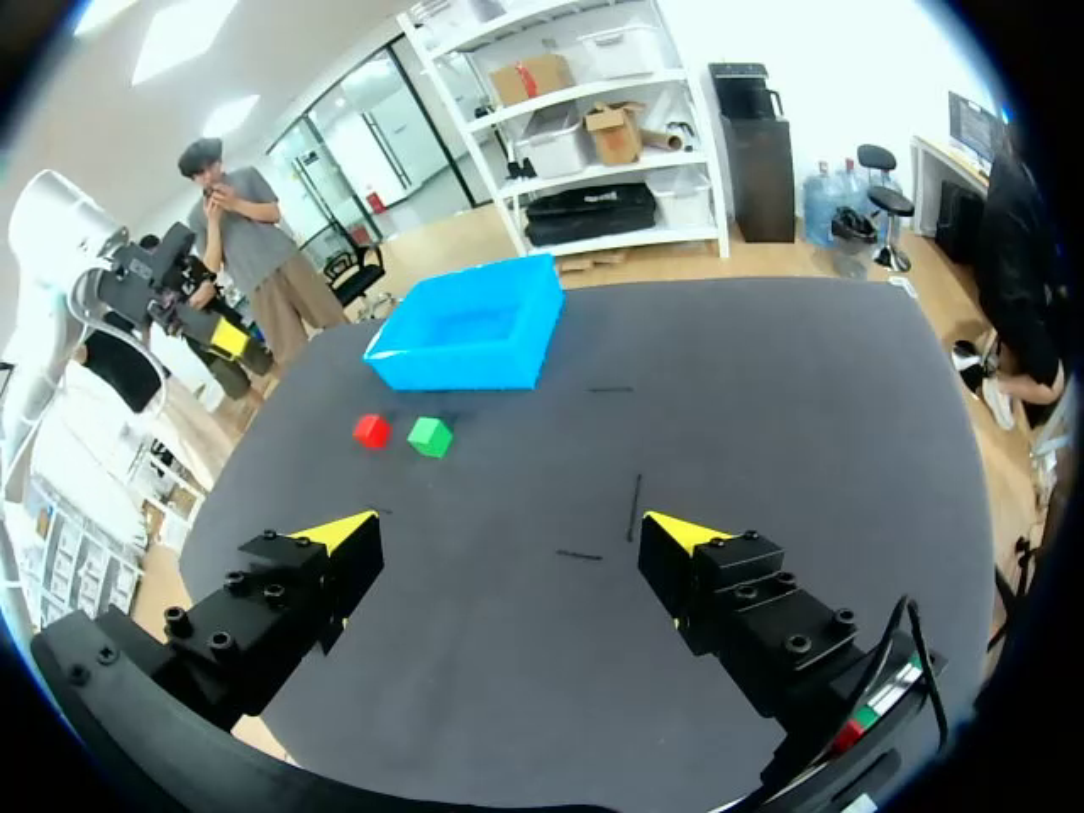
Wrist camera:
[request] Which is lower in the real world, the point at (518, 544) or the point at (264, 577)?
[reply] the point at (518, 544)
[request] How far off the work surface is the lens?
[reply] 26.7 centimetres
